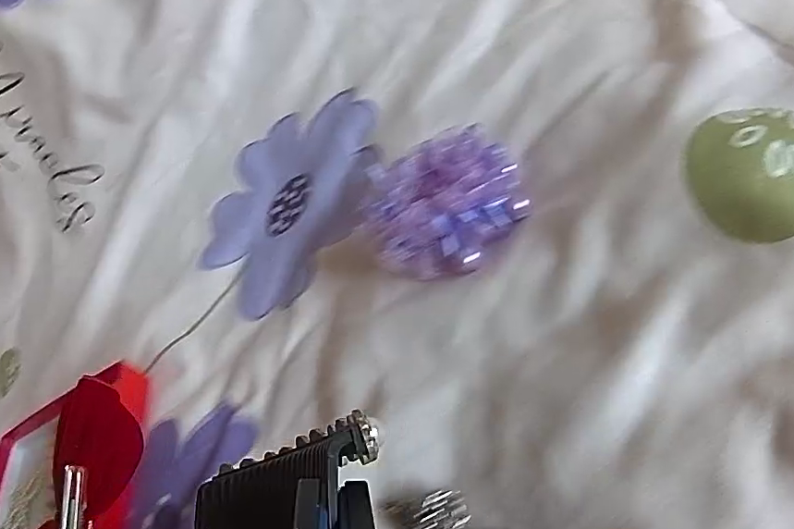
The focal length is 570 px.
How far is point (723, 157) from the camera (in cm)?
17.1
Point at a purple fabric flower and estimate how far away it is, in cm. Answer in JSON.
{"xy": [299, 200], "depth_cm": 37.4}
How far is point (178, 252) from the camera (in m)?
0.438
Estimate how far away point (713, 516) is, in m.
0.136
